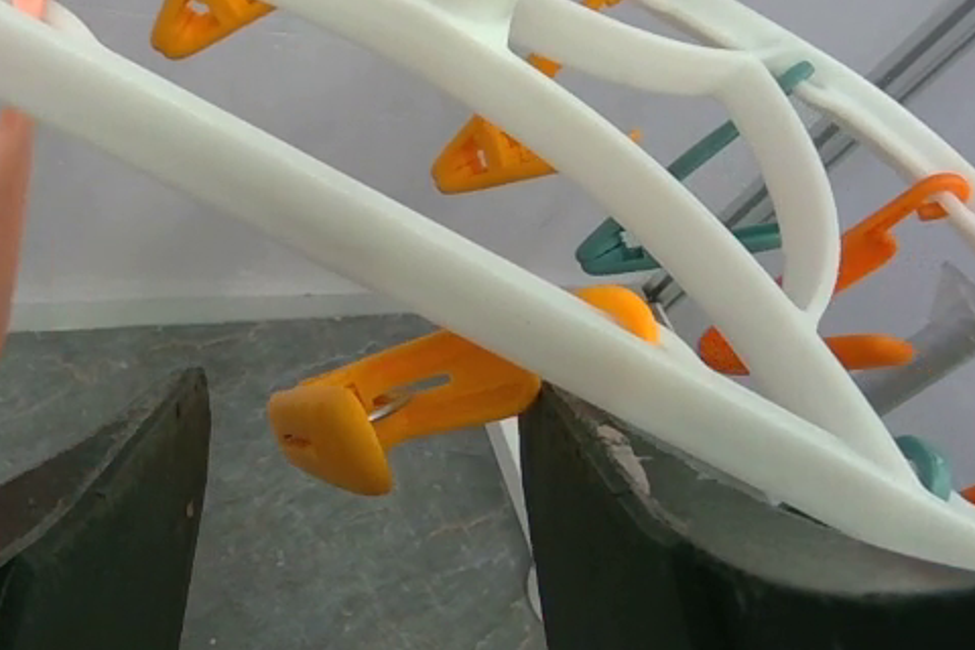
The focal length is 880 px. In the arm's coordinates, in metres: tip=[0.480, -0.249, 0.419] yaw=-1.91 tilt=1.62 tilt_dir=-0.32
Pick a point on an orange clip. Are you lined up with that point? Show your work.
Orange clip: pixel (476, 388)
Where the gripper would land, going straight down: below the picture
Error right in the picture ≈ 0.010 m
Error up in the picture ≈ -0.012 m (as if seen from straight overhead; perspective puts the point's pixel above the landing spot)
Picture right, in the arm's axes = (cos(yaw), sin(yaw)) = (cos(-1.91), sin(-1.91)) = (-0.333, -0.943)
Picture up, in the arm's axes = (-sin(yaw), cos(yaw)) = (0.943, -0.333)
Move = error right × picture right + error up × picture up = 0.010 × (-0.333, -0.943) + (-0.012) × (0.943, -0.333) = (-0.015, -0.005) m
Target = tip + move = (0.480, -0.249) + (-0.015, -0.005) = (0.465, -0.254) m
Distance to move = √((-0.015)² + (-0.005)²) = 0.016 m
Lined up (within 0.02 m)? 0.016 < 0.02, so yes
